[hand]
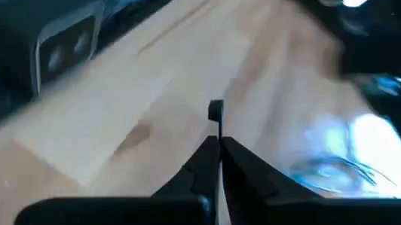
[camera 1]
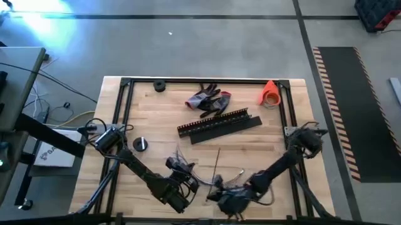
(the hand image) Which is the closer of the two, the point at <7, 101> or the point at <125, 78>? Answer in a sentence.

The point at <7, 101> is closer.

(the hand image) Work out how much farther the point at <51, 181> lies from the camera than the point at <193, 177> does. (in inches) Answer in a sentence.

The point at <51, 181> is 2.2 inches farther back.

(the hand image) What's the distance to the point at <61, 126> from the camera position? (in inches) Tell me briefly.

Somewhere near 5.4 inches.

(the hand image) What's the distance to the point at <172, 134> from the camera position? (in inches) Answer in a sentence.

The camera is 6.9 inches from the point at <172, 134>.

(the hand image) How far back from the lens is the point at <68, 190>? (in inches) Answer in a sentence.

I'd estimate 4.9 inches.

